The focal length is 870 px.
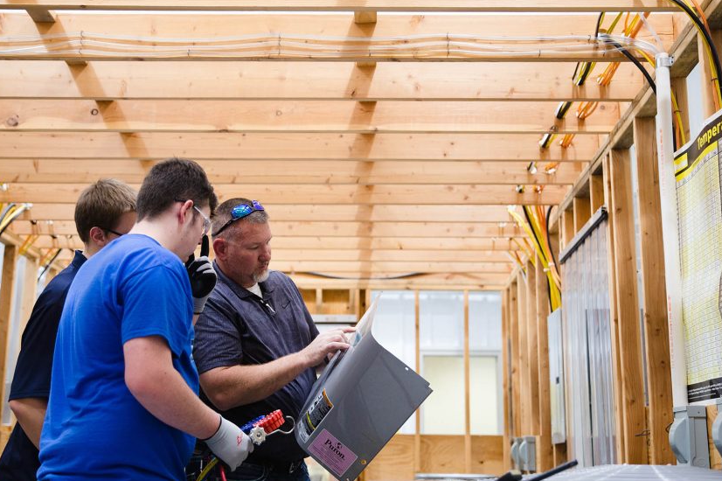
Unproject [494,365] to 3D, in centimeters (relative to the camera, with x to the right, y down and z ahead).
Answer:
(165, 155, 1079)

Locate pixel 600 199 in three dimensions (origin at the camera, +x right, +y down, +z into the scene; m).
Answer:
(1.32, -0.22, 4.83)

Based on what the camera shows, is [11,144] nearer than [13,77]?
No

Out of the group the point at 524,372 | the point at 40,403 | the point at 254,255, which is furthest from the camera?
the point at 524,372

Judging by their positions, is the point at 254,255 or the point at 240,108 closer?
the point at 254,255

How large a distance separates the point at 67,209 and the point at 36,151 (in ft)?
4.97

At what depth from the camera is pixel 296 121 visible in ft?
15.1

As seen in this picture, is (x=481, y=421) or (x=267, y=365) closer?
(x=267, y=365)

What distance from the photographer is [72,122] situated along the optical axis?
4.61 meters

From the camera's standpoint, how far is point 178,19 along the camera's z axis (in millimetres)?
3735

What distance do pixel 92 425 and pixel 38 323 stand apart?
2.34ft

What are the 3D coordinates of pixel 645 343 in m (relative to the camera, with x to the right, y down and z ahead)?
(1.19, 0.43, 3.65)

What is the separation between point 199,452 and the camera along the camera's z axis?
2.54 metres

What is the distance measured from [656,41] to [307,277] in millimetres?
5187

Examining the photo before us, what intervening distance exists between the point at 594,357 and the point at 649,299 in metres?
1.03

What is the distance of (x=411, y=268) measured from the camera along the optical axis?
8.03 meters

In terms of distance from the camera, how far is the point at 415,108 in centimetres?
463

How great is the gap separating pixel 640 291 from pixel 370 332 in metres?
2.31

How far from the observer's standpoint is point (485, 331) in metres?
10.5

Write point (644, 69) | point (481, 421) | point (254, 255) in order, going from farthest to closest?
point (481, 421)
point (644, 69)
point (254, 255)

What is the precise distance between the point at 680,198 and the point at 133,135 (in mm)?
3218

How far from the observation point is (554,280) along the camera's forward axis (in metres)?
5.81

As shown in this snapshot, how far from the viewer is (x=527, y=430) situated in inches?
273
